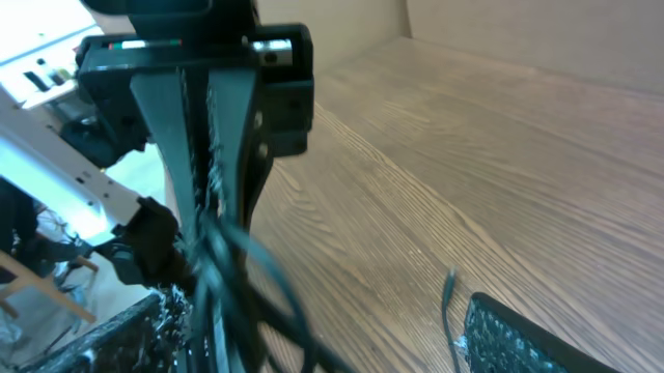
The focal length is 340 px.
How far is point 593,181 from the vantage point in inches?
17.19

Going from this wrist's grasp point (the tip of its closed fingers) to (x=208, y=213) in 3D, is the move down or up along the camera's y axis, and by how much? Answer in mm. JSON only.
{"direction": "up", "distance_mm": 25}

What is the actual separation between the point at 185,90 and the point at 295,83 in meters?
0.054

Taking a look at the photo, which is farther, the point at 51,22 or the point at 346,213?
the point at 51,22

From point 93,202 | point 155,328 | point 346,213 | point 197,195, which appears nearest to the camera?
point 155,328

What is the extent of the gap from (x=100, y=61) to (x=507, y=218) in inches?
17.83

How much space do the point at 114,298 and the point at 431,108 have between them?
6.879 ft

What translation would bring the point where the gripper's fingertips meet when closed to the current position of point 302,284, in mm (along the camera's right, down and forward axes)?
(-36, 100, 362)

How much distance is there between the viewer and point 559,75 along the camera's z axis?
0.642 metres

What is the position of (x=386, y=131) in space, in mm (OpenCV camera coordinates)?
(115, -108, 676)

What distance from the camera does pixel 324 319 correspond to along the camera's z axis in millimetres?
407

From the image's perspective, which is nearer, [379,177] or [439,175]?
[439,175]

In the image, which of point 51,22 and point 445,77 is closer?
point 445,77

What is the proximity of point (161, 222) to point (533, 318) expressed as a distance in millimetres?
430

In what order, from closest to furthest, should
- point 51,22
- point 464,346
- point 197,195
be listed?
1. point 197,195
2. point 464,346
3. point 51,22

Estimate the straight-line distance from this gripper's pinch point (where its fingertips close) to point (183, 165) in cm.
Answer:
7.3

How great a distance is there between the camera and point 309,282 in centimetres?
45.5

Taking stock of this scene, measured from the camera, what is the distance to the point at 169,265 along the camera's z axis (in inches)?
17.11

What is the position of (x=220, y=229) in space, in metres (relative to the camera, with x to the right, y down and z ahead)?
(-0.037, 0.015, 0.113)

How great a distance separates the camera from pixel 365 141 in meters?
0.673

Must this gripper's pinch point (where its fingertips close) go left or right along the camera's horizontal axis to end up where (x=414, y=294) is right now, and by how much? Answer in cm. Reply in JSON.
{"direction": "right", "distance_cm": 10.1}

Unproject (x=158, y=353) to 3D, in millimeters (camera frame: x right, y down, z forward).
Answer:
(-39, 39, 77)

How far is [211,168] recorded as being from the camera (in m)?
0.127

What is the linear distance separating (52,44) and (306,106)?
12.651 ft

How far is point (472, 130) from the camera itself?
59.5 cm

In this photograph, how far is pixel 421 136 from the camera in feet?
2.058

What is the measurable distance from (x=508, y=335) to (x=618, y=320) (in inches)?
13.75
